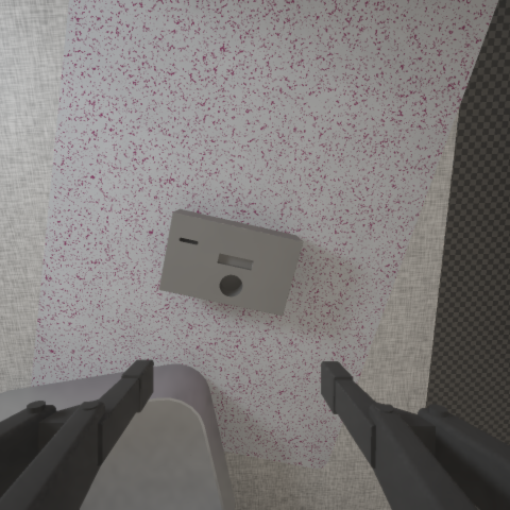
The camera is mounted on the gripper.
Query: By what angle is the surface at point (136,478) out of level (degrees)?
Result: 0°
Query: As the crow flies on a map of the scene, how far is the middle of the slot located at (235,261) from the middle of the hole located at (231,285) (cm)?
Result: 3 centimetres
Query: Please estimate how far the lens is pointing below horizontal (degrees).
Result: 77°
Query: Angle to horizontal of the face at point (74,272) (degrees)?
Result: 0°
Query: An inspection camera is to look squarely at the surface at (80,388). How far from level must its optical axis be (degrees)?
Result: 0°
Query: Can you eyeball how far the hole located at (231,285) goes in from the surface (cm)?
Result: 2 centimetres
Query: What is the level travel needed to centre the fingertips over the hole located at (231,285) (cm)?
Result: 3 centimetres
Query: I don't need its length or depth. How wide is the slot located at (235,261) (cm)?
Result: 1 centimetre
